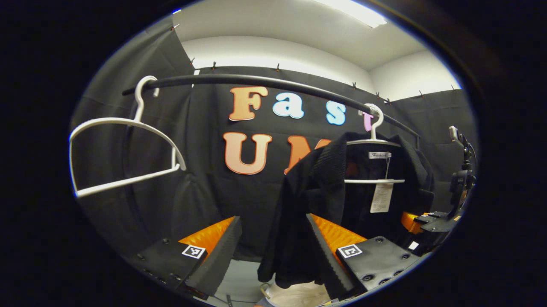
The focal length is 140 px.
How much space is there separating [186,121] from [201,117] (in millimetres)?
121

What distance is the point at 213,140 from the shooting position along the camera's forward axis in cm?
86.6

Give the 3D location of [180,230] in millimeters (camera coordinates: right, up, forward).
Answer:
(-583, -542, 578)

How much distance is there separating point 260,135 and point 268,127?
3.12 inches

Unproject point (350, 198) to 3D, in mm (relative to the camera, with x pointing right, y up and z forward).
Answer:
(168, -109, 250)

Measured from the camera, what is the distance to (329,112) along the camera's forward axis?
0.948 m

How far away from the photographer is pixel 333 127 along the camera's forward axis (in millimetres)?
934

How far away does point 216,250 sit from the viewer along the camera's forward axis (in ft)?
0.230

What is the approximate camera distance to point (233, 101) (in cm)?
87.7

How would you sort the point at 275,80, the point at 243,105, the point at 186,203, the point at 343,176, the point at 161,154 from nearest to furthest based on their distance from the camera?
1. the point at 275,80
2. the point at 343,176
3. the point at 161,154
4. the point at 186,203
5. the point at 243,105

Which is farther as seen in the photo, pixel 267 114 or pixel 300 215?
pixel 267 114

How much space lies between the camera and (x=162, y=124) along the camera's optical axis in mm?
521

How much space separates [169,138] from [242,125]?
475mm

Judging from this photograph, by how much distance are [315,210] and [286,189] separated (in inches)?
3.54

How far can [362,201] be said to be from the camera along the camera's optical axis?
0.775 feet

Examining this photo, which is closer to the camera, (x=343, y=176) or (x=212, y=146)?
(x=343, y=176)

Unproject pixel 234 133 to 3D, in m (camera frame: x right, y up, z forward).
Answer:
(-0.250, 0.162, 0.850)

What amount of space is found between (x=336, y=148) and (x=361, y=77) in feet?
6.395

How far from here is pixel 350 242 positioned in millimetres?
73

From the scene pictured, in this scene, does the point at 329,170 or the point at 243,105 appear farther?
the point at 243,105

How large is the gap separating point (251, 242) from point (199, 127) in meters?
1.108

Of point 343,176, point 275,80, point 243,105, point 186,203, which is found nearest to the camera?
point 275,80

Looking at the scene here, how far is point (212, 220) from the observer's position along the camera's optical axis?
87.1 centimetres
